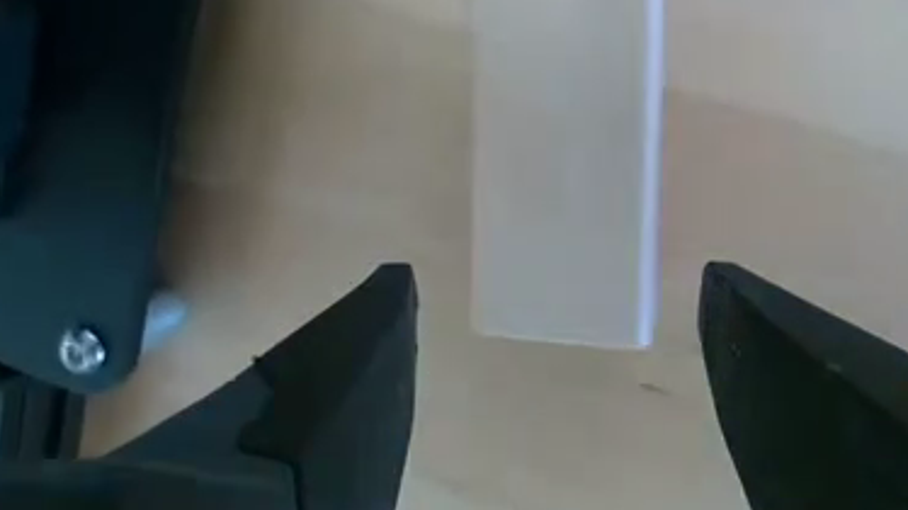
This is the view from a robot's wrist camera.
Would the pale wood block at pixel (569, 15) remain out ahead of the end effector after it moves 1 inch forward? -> Yep
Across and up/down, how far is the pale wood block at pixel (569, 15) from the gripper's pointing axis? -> Right 8 mm; up 31 mm
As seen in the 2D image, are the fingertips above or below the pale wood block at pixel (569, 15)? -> Below
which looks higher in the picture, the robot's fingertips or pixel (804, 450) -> The robot's fingertips
